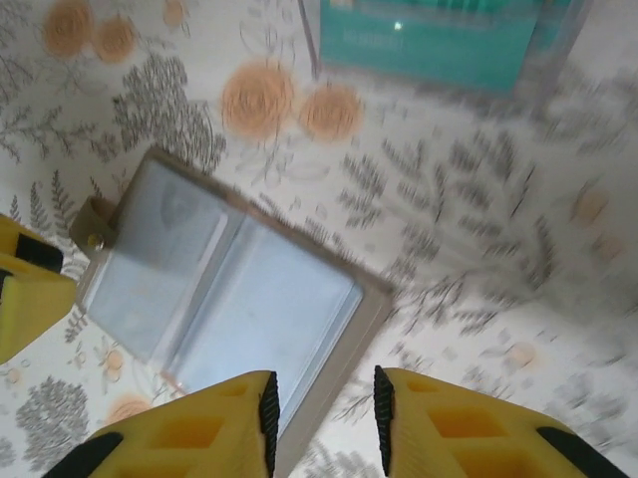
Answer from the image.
nearer to lens (point (531, 308) / point (284, 218)): point (531, 308)
distance point (284, 218) to point (144, 277): 8 cm
3D dist point (531, 308) to point (83, 184): 25 cm
